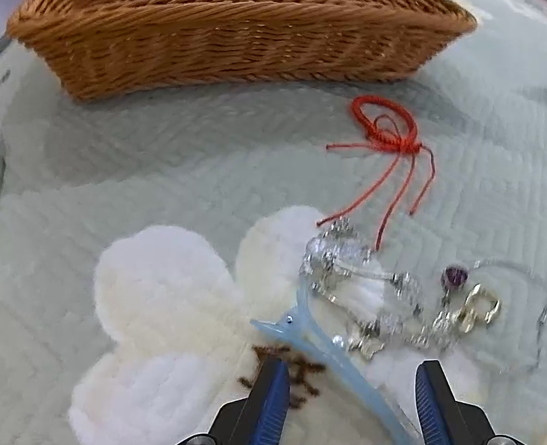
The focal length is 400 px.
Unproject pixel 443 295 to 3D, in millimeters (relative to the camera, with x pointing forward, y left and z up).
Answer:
(148, -68, -29)

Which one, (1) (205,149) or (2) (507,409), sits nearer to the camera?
(2) (507,409)

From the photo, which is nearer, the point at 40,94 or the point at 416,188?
the point at 416,188

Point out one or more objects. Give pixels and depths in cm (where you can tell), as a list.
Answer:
- light-blue hair clip [345,370]: 12.4 cm
- thin bangle [533,315]
- wicker basket [235,30]: 19.4 cm
- bedspread [494,134]: 23.9 cm
- red cord [390,134]

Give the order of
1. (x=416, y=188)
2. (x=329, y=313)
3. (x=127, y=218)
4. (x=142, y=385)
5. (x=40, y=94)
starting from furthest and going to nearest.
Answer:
(x=40, y=94)
(x=416, y=188)
(x=127, y=218)
(x=329, y=313)
(x=142, y=385)

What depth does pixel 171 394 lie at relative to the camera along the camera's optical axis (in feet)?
0.38

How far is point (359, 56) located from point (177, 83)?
4.36 inches

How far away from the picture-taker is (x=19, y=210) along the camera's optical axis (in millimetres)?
158

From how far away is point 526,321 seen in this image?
0.14 meters

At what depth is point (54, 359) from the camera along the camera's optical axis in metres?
0.12

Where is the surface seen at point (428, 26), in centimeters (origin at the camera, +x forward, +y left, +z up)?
(20.5, -8.5, 11.9)

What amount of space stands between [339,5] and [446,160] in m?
0.10

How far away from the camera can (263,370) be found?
0.11 meters

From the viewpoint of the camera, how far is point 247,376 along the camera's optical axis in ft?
0.40

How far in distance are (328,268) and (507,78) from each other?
1.008 feet

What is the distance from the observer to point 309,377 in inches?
4.80

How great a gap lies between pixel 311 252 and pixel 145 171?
0.09 m

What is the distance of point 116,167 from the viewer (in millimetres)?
179
